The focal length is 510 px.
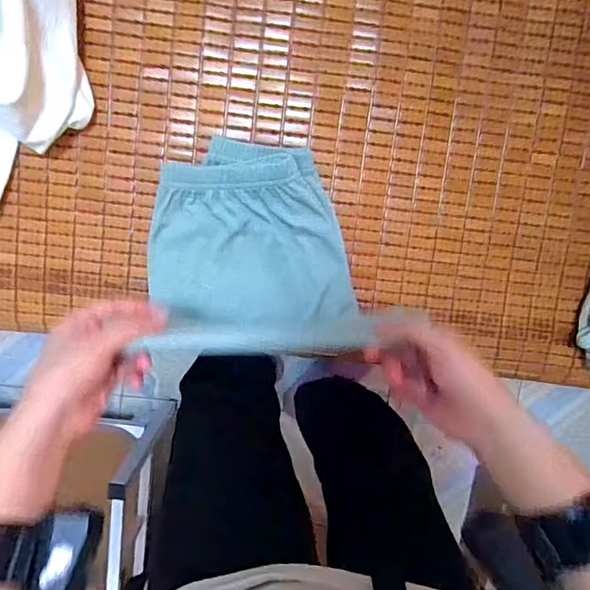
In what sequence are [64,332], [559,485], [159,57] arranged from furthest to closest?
[159,57] → [64,332] → [559,485]

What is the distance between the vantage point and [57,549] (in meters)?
0.32

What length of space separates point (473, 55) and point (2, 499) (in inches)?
24.10

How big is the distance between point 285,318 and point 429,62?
33.5cm

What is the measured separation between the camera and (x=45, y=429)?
346 mm

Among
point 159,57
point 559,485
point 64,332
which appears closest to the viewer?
point 559,485

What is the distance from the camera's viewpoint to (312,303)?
0.59 m

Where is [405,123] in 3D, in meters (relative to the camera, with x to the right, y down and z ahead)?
(0.127, -0.197, 0.582)

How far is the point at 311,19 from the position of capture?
0.56 meters

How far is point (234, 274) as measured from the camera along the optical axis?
593 millimetres

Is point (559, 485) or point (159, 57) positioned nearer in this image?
point (559, 485)

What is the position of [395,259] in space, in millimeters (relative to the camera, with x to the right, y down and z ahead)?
(120, -42, 606)

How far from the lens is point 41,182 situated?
22.91 inches

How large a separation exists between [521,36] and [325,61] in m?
0.22

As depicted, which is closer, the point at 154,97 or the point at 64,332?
the point at 64,332

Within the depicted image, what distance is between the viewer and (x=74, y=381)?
1.173 feet

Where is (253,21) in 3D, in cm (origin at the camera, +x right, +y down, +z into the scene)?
(-4.6, -30.2, 56.0)

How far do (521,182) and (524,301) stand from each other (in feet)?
0.47

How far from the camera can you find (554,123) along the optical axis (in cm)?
59.1

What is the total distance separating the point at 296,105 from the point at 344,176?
0.317ft

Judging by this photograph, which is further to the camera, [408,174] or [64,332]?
[408,174]

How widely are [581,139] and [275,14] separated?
382 mm

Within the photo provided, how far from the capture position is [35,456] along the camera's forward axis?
0.34 meters
